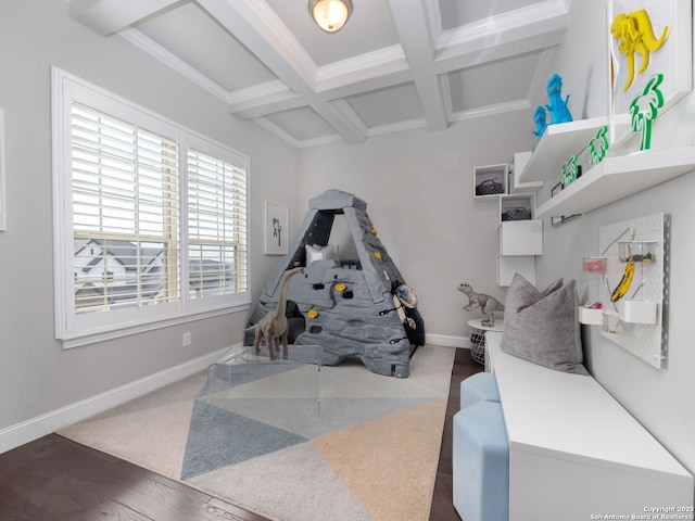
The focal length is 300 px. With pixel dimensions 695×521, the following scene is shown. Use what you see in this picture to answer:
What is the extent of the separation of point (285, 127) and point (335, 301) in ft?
7.31

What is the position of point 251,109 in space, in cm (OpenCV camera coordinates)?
(-92, -145, 291)

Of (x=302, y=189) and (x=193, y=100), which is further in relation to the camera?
(x=302, y=189)

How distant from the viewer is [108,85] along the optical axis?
200 cm

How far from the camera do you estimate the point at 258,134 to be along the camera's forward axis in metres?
3.37

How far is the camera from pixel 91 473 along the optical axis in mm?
1400

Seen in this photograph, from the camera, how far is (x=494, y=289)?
3.18 meters

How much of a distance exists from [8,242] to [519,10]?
3251 mm

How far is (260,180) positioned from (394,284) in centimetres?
187

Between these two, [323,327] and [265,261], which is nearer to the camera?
[323,327]

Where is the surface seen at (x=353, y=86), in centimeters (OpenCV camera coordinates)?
(5, -146, 254)

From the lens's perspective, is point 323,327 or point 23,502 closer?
point 23,502

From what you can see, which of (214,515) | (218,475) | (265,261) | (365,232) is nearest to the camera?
(214,515)

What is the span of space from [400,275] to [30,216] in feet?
9.32

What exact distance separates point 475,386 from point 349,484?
2.36 ft

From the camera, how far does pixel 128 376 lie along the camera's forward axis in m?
2.13

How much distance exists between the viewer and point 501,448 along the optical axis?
99cm

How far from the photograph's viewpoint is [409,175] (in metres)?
3.53

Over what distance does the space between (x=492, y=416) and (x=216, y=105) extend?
3.16 m

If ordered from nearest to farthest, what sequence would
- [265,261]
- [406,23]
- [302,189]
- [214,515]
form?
[214,515]
[406,23]
[265,261]
[302,189]

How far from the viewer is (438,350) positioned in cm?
322

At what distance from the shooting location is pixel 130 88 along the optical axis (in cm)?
213

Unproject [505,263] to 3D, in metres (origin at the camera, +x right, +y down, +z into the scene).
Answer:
(1.51, 0.03, 2.91)
